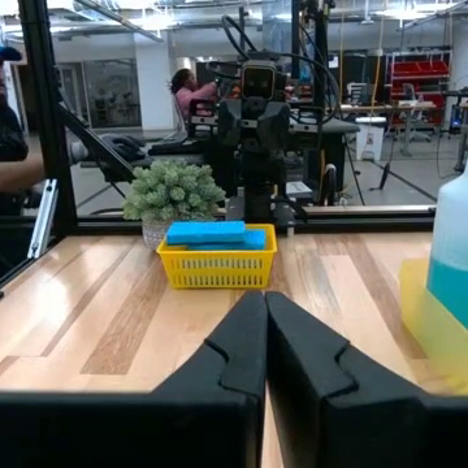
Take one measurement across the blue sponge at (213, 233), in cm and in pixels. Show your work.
Physical span ≈ 10.1 cm
Edges: (167, 233), (243, 233)
Span in the image = 243 - 167 = 76 px
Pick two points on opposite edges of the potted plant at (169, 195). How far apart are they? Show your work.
Physical span ≈ 14.4 cm
Edges: (126, 218), (211, 175)
Span in the image = √((211 - 126)² + (218 - 175)²) = 95 px
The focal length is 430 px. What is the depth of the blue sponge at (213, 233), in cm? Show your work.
Distance = focal length × physical span / span in the image = 430 × 10.1 / 76 = 57.1 cm
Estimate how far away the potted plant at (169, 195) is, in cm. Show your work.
Distance = focal length × physical span / span in the image = 430 × 14.4 / 95 = 65.2 cm
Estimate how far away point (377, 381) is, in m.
0.062
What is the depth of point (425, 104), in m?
4.772
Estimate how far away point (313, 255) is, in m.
0.657
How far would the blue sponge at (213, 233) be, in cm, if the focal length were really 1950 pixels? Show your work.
Distance = focal length × physical span / span in the image = 1950 × 10.1 / 76 = 259.1 cm
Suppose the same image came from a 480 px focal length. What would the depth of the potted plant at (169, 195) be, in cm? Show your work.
Distance = focal length × physical span / span in the image = 480 × 14.4 / 95 = 72.8 cm
